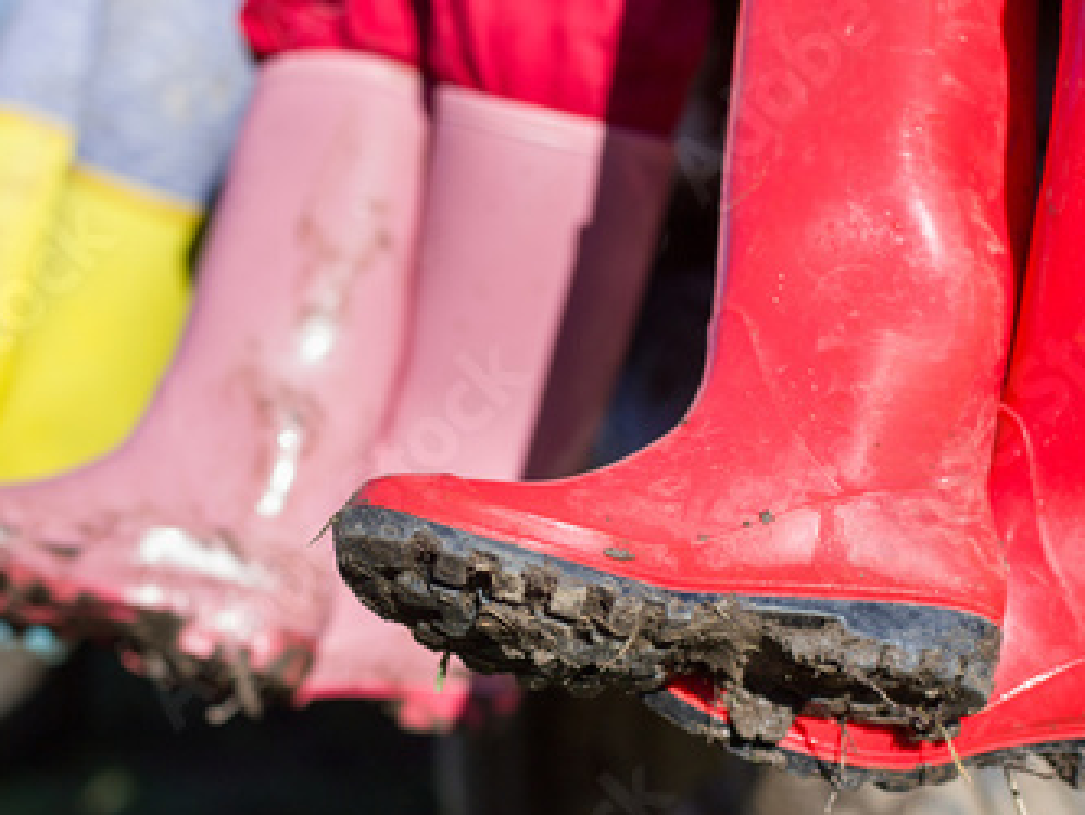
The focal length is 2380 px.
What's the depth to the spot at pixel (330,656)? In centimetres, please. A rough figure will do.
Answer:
Around 87 cm.
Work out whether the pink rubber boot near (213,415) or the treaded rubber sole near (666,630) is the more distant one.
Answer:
My answer is the pink rubber boot.
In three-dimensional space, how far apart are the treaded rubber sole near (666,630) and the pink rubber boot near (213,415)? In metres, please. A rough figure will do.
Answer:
Roughly 0.25 m in a straight line.
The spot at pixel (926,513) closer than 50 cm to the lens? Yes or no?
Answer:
no
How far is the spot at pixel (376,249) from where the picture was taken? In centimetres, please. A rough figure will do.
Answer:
Maybe 89 cm.
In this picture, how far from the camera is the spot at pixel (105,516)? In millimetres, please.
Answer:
That's 877 mm.
